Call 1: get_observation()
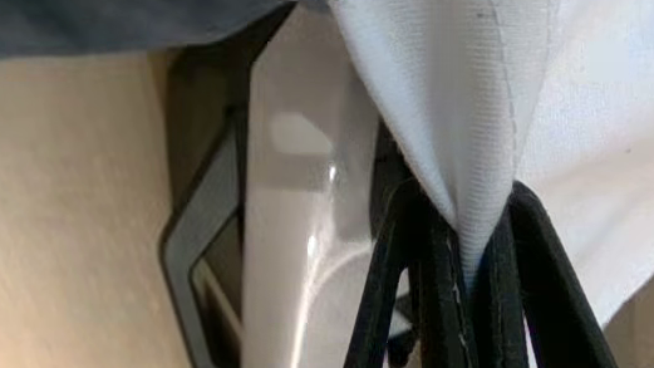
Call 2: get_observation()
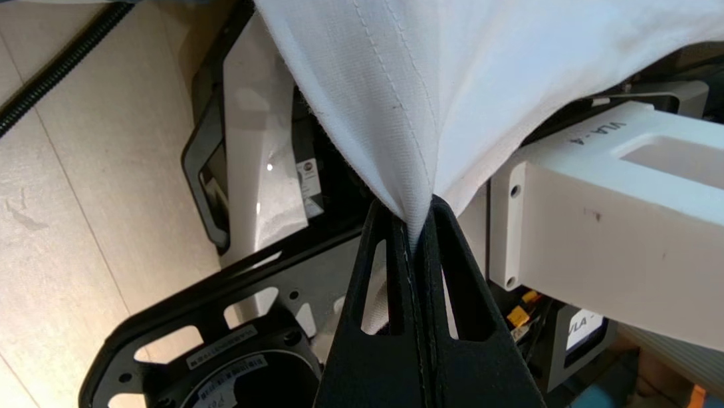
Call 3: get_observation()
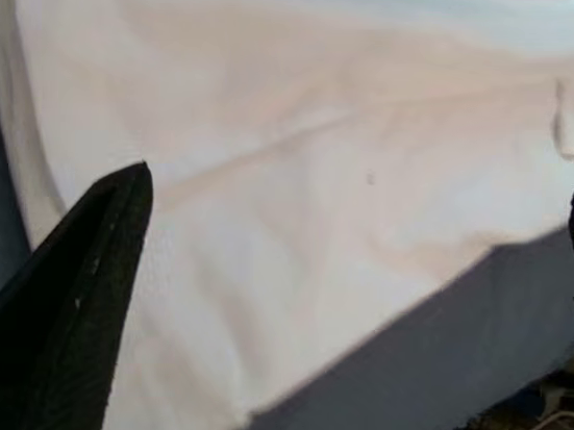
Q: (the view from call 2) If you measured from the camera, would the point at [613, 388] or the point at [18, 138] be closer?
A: point at [18, 138]
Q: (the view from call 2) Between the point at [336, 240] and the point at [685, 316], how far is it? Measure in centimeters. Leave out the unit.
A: 22.4
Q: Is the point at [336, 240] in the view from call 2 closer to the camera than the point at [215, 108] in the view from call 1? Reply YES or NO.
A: YES
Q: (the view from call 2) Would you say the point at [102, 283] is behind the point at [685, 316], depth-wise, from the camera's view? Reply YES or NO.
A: YES
